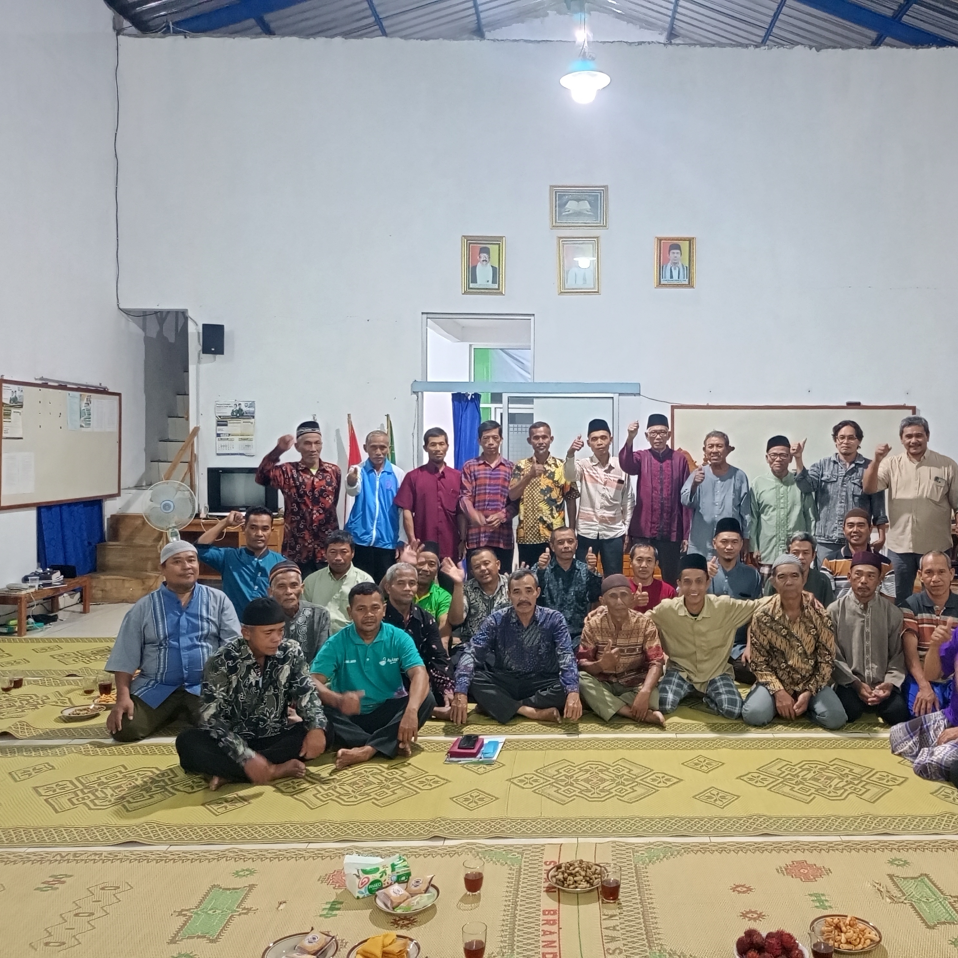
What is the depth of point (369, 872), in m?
3.060
